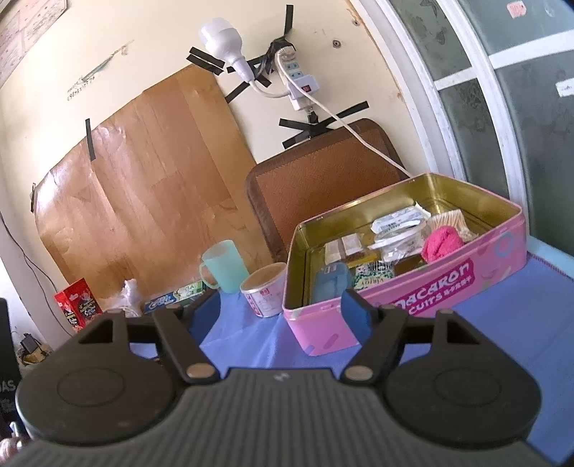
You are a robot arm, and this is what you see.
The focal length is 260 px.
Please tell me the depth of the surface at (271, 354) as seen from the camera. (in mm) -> 315 millimetres.
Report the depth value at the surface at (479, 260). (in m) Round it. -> 0.22 metres.
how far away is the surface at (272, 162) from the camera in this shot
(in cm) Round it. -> 62 centimetres.
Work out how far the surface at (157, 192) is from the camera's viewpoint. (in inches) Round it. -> 25 inches.
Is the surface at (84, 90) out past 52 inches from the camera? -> No.
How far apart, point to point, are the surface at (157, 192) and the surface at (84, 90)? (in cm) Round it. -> 43 centimetres.
